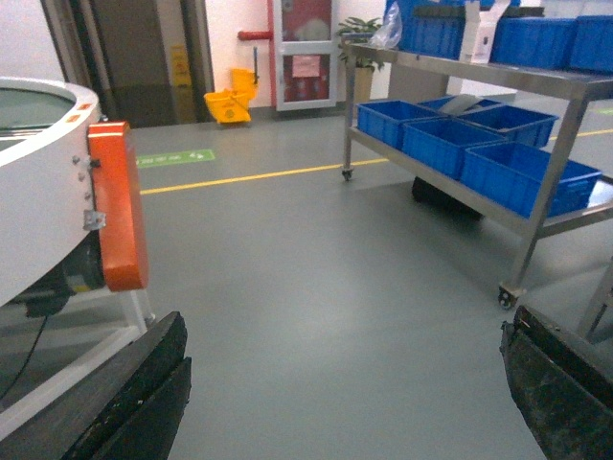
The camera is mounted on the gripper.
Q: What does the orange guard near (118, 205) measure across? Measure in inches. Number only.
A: 4.4
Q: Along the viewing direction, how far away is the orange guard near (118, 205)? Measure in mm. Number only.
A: 992
